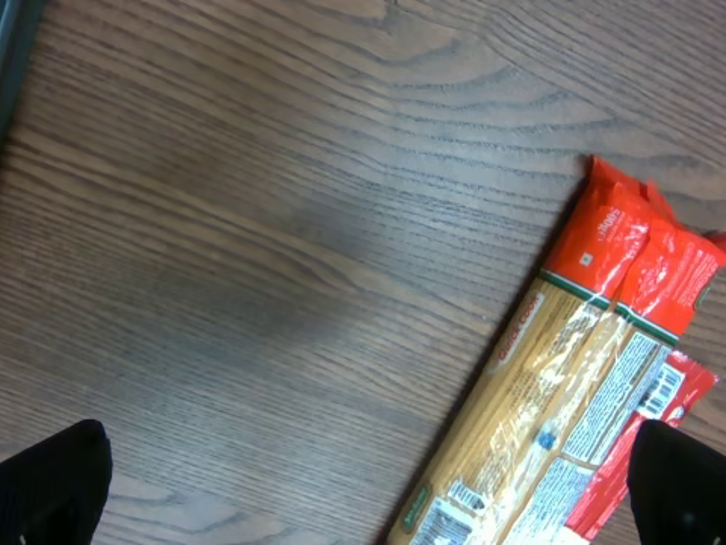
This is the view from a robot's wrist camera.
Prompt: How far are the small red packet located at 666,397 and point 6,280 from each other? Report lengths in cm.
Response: 36.9cm

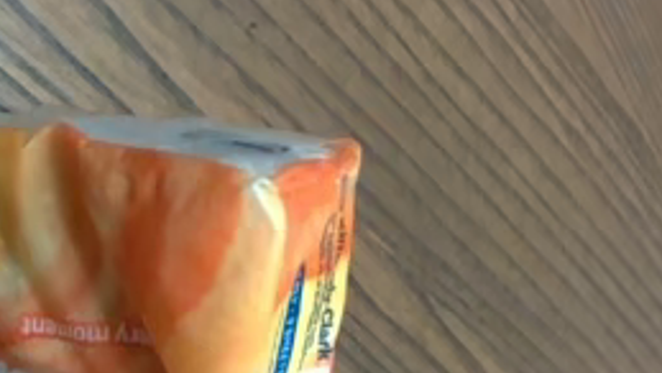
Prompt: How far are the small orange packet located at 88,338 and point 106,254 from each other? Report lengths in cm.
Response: 1.1cm

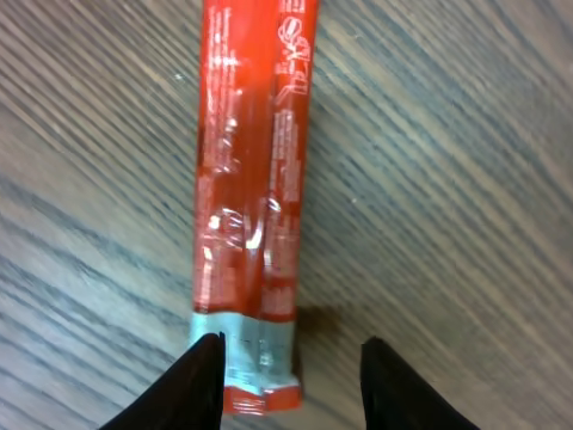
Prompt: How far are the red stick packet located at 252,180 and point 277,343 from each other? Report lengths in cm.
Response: 4.6cm

